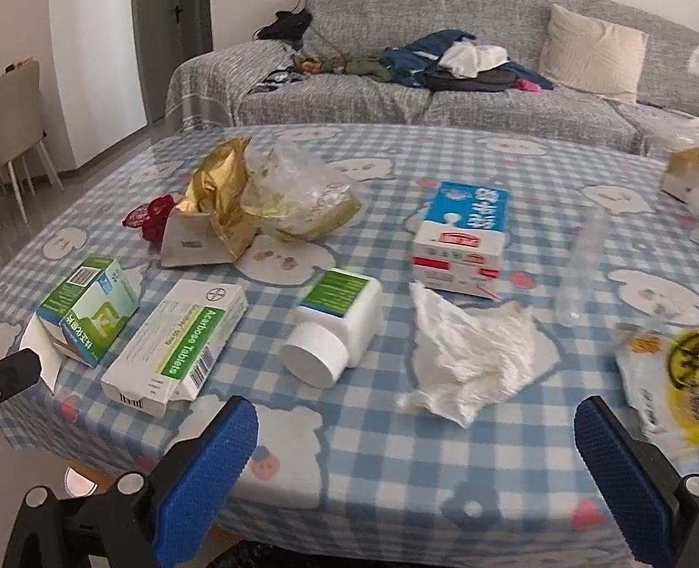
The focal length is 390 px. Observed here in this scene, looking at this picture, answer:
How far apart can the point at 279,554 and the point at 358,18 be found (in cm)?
182.0

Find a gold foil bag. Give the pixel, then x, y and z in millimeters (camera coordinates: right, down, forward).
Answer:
[222, 196], at (-123, -82, 357)

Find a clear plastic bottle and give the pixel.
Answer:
(586, 263)

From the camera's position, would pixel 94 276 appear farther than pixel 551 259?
No

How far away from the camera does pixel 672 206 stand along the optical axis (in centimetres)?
39.5

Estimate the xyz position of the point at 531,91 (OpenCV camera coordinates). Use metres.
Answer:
(0.587, -0.663, 1.119)

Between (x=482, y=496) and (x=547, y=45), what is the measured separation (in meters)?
1.72

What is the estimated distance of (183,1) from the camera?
2.82m

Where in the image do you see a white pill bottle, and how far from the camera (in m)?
(334, 334), 0.224 m

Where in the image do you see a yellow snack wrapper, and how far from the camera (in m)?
(682, 382), 0.184 m

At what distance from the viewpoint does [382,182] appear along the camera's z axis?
45.6cm

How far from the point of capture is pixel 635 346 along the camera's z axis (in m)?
0.21

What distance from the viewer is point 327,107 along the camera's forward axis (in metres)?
1.13

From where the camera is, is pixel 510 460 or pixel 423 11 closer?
pixel 510 460

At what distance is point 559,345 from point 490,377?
0.08 m

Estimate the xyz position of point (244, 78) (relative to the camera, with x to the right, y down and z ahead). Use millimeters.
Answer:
(-391, -702, 1209)

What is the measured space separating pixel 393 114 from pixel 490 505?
1.10 metres

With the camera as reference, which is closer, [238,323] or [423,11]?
[238,323]

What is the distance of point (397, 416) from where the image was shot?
215 millimetres

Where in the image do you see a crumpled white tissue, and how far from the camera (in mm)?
[474, 353], 214 mm

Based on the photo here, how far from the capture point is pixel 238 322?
0.29 m

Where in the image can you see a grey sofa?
[447, 106]

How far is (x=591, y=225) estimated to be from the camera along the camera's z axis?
34.3 centimetres
